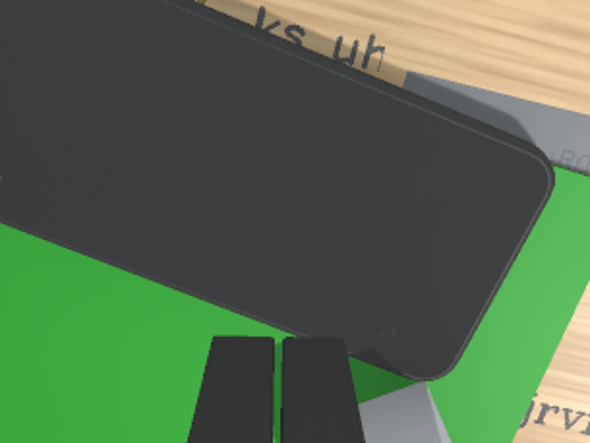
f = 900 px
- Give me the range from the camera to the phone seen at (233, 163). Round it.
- 0.22 m
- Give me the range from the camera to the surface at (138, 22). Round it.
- 0.21 m
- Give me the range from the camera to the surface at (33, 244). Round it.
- 0.23 m
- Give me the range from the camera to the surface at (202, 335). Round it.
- 0.24 m
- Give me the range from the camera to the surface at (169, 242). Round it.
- 0.22 m
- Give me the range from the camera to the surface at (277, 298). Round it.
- 0.23 m
